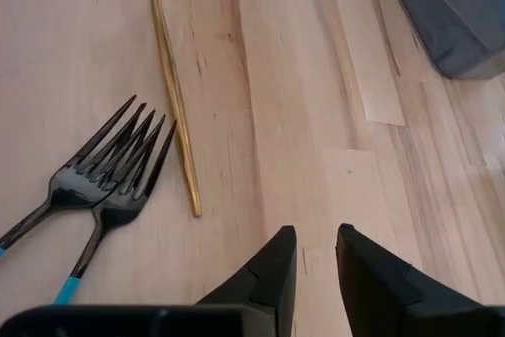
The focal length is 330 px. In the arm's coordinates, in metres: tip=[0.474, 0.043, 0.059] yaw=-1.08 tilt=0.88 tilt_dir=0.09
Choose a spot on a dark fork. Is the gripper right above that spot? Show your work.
Dark fork: at (116, 211)
Going straight down, the gripper lands at: (252, 268)
Offset right in the picture ≈ -0.067 m
Offset up in the picture ≈ 0.019 m
Picture right, in the arm's axes = (cos(yaw), sin(yaw)) = (cos(-1.08), sin(-1.08)) = (0.471, -0.882)
Picture up, in the arm's axes = (-sin(yaw), cos(yaw)) = (0.882, 0.471)
Move = offset right × picture right + offset up × picture up = -0.067 × (0.471, -0.882) + 0.019 × (0.882, 0.471) = (-0.015, 0.068) m
Target = tip + move = (0.474, 0.043) + (-0.015, 0.068) = (0.459, 0.111) m
Length of the move = √((-0.015)² + 0.068²) = 0.070 m
Lined up (within 0.02 m)? 0.070 ≥ 0.02, so no
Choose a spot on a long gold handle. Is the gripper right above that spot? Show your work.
Long gold handle: at (174, 91)
Going straight down, the gripper lands at: (252, 268)
Offset right in the picture ≈ -0.053 m
Offset up in the picture ≈ 0.091 m
Picture right, in the arm's axes = (cos(yaw), sin(yaw)) = (cos(-1.08), sin(-1.08)) = (0.471, -0.882)
Picture up, in the arm's axes = (-sin(yaw), cos(yaw)) = (0.882, 0.471)
Move = offset right × picture right + offset up × picture up = -0.053 × (0.471, -0.882) + 0.091 × (0.882, 0.471) = (0.055, 0.090) m
Target = tip + move = (0.474, 0.043) + (0.055, 0.090) = (0.529, 0.133) m
Length of the move = √(0.055² + 0.090²) = 0.105 m
Lined up (within 0.02 m)? 0.105 ≥ 0.02, so no
